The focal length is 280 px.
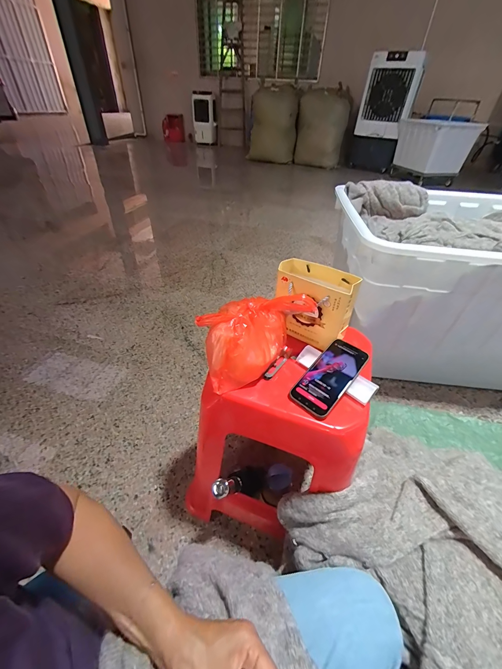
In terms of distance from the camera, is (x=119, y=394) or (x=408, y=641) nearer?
(x=408, y=641)

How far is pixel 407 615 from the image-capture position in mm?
425

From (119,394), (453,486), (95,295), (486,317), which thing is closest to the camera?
(453,486)

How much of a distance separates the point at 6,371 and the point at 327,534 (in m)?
1.231

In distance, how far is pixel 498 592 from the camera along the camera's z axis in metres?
0.429

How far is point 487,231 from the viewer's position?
3.696 ft

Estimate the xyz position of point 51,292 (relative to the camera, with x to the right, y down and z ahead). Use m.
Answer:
(-1.052, -0.222, 1.458)

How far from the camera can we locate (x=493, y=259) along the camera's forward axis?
2.459 feet

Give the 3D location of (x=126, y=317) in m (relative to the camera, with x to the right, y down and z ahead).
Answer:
(-0.614, -0.083, 1.362)

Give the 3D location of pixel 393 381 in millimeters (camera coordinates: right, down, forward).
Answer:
(591, 197, 1152)

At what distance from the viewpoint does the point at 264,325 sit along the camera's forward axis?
52.1 cm

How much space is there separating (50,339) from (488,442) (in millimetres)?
1737

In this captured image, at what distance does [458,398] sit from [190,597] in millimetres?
1181

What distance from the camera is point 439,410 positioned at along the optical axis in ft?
3.463

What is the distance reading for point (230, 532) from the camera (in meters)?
0.739

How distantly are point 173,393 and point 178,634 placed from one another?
831 mm

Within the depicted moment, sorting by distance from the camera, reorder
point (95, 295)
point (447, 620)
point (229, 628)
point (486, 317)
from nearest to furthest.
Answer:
point (229, 628)
point (447, 620)
point (486, 317)
point (95, 295)

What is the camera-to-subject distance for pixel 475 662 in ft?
1.234

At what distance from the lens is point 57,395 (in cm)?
101.3

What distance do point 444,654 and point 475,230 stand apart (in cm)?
131.3

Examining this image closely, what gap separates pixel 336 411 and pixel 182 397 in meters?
0.713

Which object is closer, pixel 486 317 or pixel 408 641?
pixel 408 641

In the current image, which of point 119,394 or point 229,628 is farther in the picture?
point 119,394
